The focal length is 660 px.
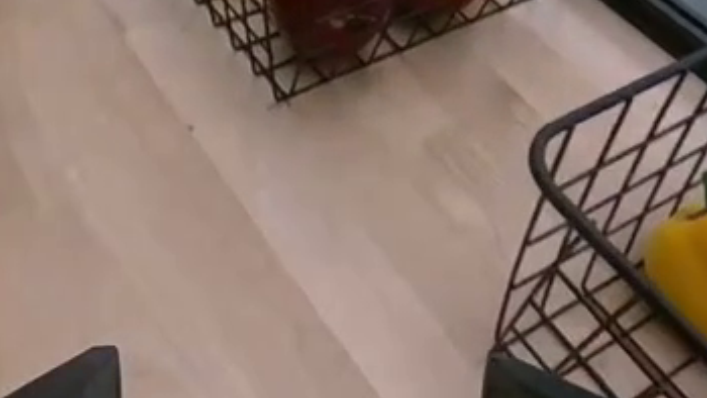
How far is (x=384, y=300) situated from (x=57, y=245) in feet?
0.548

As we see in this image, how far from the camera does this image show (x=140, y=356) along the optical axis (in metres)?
0.286

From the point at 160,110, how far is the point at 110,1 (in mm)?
105

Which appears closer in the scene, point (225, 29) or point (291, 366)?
point (291, 366)

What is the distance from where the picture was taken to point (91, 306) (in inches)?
11.66

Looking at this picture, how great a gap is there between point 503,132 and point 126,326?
0.244m

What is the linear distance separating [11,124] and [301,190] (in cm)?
17.1

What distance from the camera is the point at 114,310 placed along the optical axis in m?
0.297

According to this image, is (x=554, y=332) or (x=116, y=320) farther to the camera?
(x=554, y=332)

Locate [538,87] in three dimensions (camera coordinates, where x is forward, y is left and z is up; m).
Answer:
(0.433, -0.111, 0.067)

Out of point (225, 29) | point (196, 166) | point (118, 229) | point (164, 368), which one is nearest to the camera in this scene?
point (164, 368)

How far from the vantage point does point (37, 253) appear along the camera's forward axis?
30.7 centimetres

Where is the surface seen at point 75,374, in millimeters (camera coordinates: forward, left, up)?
(85, 39, -24)

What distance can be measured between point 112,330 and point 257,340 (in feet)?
0.227

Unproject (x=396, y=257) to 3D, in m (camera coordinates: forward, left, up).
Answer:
(0.343, -0.021, -0.031)

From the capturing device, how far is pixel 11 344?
278mm

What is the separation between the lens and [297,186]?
0.359 meters

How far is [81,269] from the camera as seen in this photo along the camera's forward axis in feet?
1.006

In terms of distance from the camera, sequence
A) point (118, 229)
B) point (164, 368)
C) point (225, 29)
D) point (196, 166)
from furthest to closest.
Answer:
point (225, 29) → point (196, 166) → point (118, 229) → point (164, 368)

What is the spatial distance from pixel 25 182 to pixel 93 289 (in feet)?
0.258

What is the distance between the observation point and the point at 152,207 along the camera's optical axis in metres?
0.336

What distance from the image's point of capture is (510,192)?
0.381 m

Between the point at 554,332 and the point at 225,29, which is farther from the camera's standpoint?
the point at 225,29
